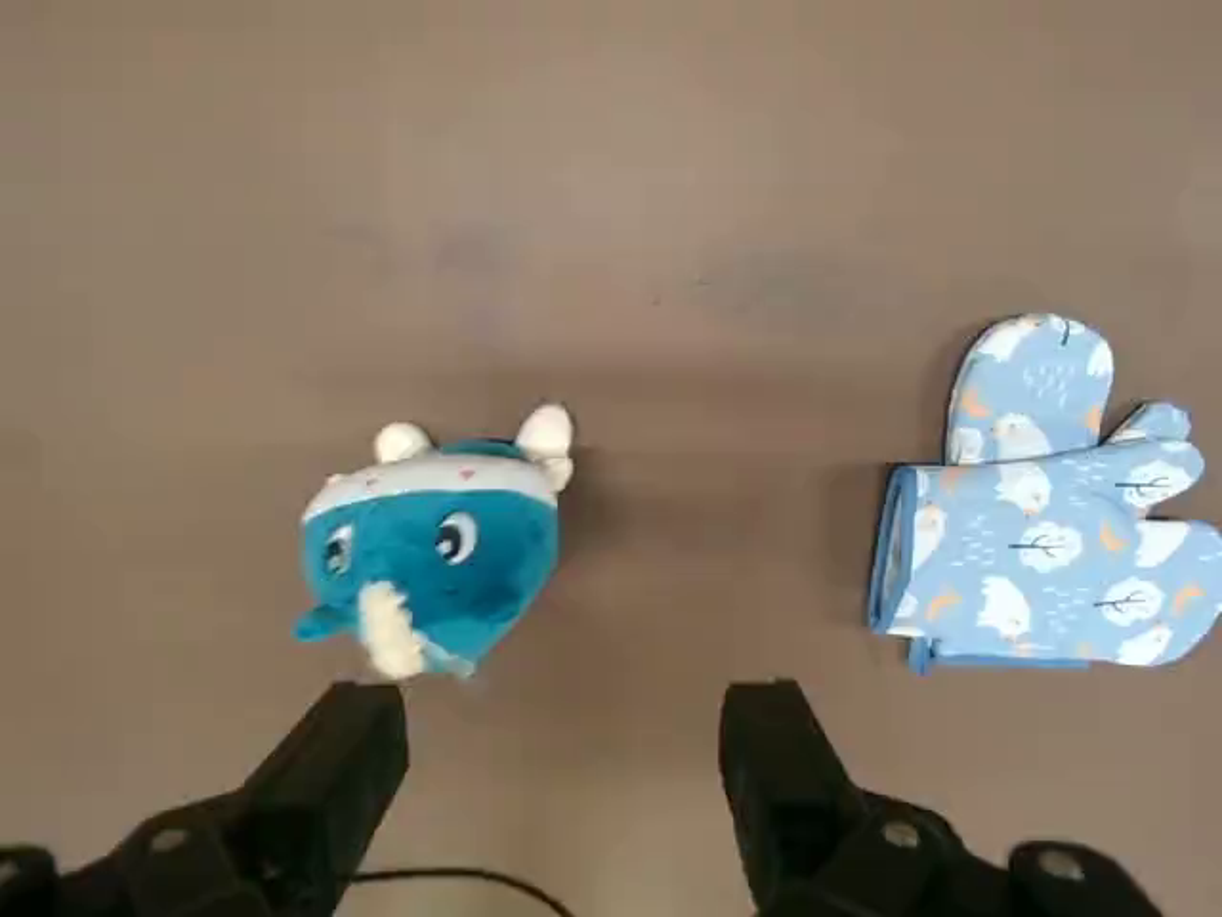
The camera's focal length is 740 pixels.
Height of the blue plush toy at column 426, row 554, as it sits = 0.196 meters
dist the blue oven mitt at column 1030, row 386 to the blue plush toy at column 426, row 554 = 0.410 meters
